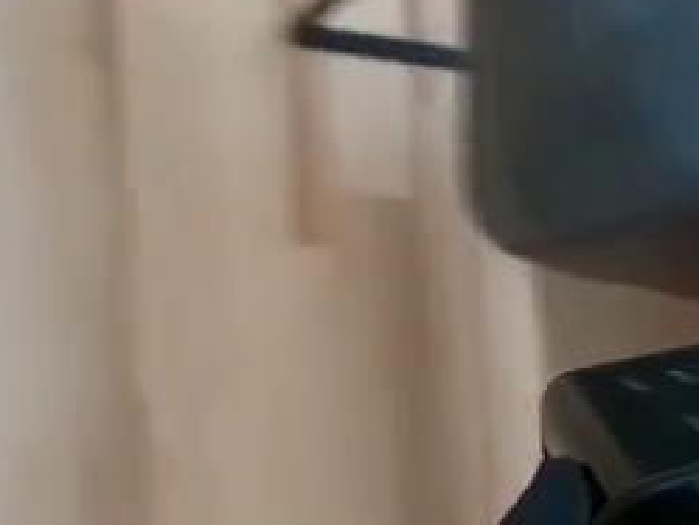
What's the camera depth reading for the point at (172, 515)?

35.8 centimetres

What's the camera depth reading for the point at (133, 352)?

36.6 centimetres

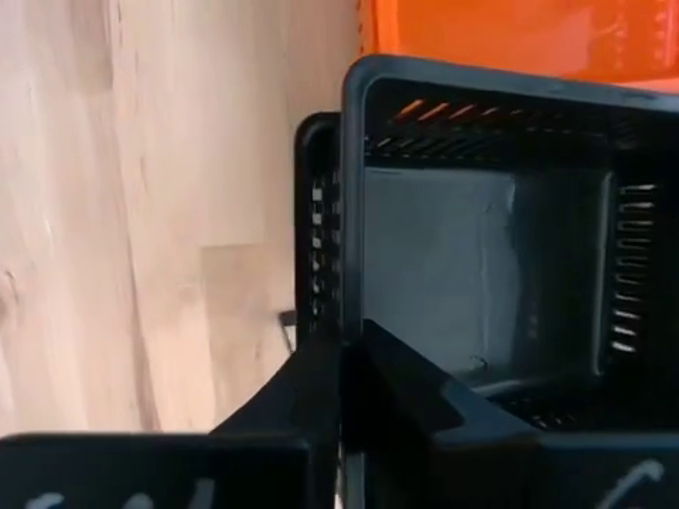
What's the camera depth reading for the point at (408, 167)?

17.1 centimetres

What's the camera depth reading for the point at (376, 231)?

16.7 centimetres

